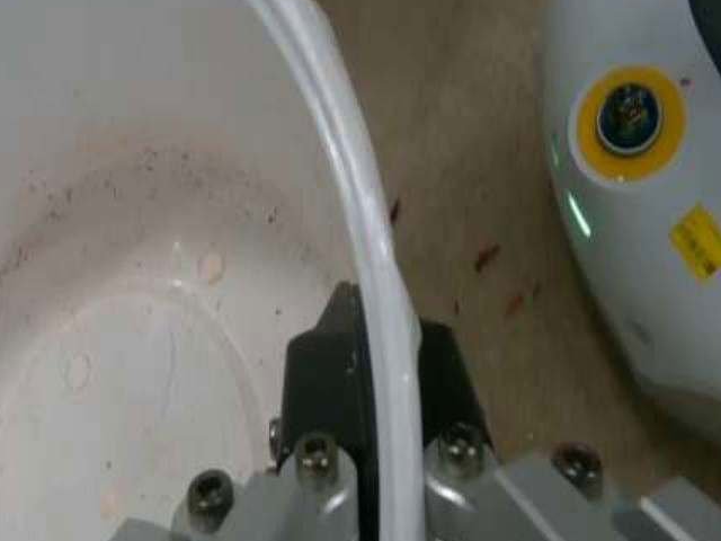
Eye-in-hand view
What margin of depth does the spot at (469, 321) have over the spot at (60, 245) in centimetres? I'd say 60.4 centimeters.
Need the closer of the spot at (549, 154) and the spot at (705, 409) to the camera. The spot at (705, 409) is closer.
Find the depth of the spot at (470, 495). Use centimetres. It's 9.2 centimeters away.
